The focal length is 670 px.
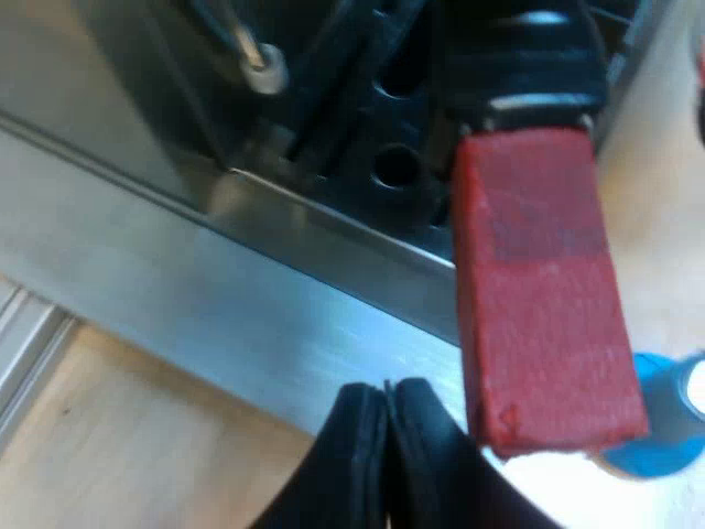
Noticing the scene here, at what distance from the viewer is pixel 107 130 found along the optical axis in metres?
0.232

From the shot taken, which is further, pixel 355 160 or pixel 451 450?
pixel 355 160

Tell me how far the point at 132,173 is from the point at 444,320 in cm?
13.0

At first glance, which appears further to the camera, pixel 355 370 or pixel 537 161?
pixel 355 370

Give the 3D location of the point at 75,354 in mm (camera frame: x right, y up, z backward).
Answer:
(-123, -31, -289)

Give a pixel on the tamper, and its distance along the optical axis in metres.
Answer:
(658, 443), 0.251 metres

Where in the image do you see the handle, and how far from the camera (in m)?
(540,287), 0.086 m

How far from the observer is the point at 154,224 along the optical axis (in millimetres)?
249

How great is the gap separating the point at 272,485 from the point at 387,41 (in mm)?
182

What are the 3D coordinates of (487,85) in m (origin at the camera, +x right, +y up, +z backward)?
(0.018, 0.029, -0.098)

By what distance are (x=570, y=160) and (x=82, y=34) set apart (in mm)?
144

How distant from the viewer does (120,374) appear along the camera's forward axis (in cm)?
28.5

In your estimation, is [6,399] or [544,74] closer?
[544,74]

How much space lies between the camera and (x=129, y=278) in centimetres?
24.3

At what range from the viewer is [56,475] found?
0.273 m

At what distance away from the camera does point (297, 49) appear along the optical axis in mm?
259

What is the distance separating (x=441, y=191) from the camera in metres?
0.243

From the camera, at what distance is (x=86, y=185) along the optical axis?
0.838 ft
